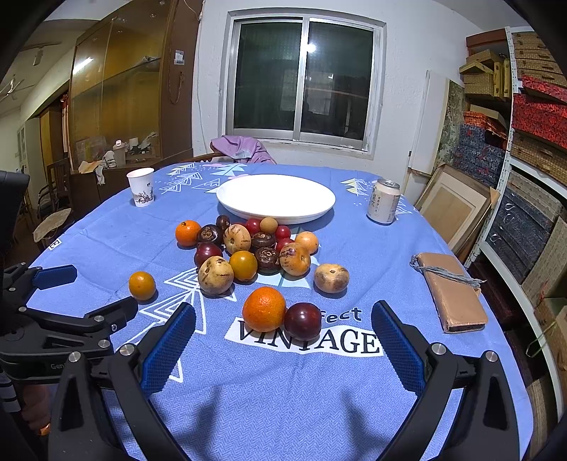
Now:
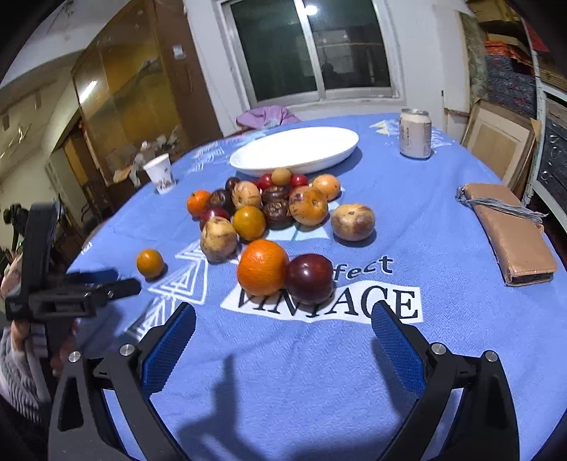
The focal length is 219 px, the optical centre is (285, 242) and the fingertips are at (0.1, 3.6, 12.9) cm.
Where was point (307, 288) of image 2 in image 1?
[303, 329]
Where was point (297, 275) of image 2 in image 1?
[296, 319]
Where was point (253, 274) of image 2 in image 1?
[263, 315]
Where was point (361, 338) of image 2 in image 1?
[341, 366]
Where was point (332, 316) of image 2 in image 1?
[320, 350]
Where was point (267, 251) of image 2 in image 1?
[274, 298]
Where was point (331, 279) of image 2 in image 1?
[320, 323]
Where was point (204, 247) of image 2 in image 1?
[204, 282]
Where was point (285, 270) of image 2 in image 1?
[285, 313]
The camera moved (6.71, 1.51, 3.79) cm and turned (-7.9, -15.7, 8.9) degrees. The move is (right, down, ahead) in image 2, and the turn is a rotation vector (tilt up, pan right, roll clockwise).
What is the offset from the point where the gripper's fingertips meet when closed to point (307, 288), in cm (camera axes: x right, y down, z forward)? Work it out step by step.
In image 1: (303, 329)
Lens distortion: small
Without the rotation = (303, 329) rotated by (7.9, 15.7, -8.9) degrees = (376, 292)
Disparity in x = 376 - 307 = 69 px
Pixels from centre = 376 - 285 = 91 px
Depth = (focal length × move right - pixels from centre × move ahead) / disparity = (219 × 6.71 - 91 × 3.79) / 69 = (1469.49 - 344.89) / 69 = 1124.6 / 69 = 16.3 cm
Right of the camera = (x - centre x) × depth / focal length = (307 - 285) × 16.3 / 219 = 1.6 cm
Down from the camera = (y - centre y) × depth / focal length = (288 - 242) × 16.3 / 219 = 3.4 cm
From the fingertips = (right, down, depth) - fingertips = (1.6, 3.4, 16.3) - (0.1, 3.6, 12.9) = (1.5, -0.2, 3.4) cm
Between the fingers? no
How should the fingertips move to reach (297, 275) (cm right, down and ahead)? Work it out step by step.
In image 1: (296, 319)
Lens distortion: small
Without the rotation = (296, 319) rotated by (7.9, 15.7, -8.9) degrees = (367, 282)
Disparity in x = 367 - 297 = 70 px
Pixels from centre = 367 - 285 = 82 px
Depth = (focal length × move right - pixels from centre × move ahead) / disparity = (219 × 6.71 - 82 × 3.79) / 70 = (1469.49 - 310.78) / 70 = 1158.71 / 70 = 16.6 cm
Right of the camera = (x - centre x) × depth / focal length = (297 - 285) × 16.6 / 219 = 0.9 cm
Down from the camera = (y - centre y) × depth / focal length = (275 - 242) × 16.6 / 219 = 2.5 cm
From the fingertips = (right, down, depth) - fingertips = (0.9, 2.5, 16.6) - (0.1, 3.6, 12.9) = (0.8, -1.1, 3.7) cm
Between the fingers? no
